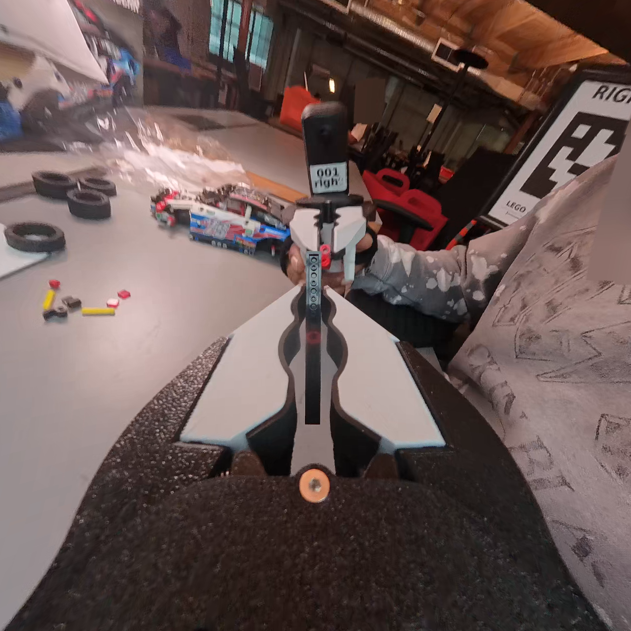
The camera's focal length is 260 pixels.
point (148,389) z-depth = 21cm.
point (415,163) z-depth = 435cm.
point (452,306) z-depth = 42cm.
